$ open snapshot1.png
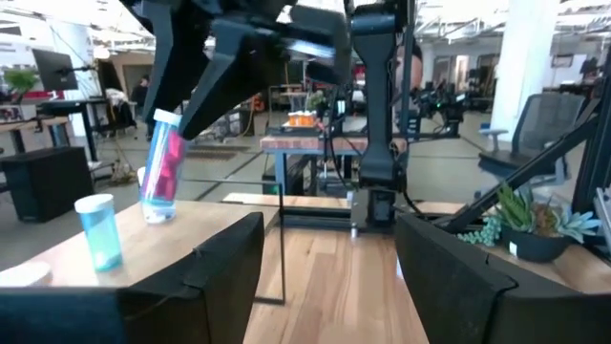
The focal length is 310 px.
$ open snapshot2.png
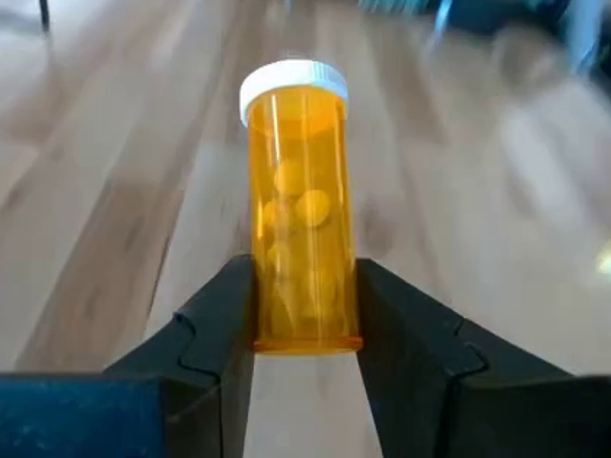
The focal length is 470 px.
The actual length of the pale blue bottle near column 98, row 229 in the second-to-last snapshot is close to 0.068 m.
